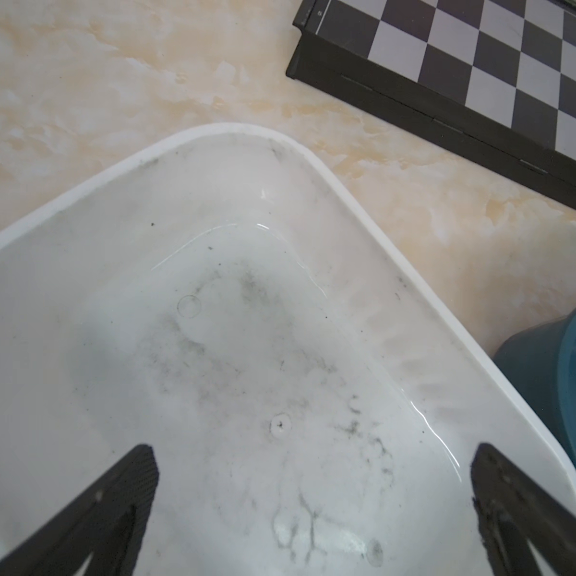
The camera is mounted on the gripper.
Input: Is my end effector aligned on the scuffed white tub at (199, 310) inside 4 cm? Write 1 for yes and 0 for no.
Output: 0
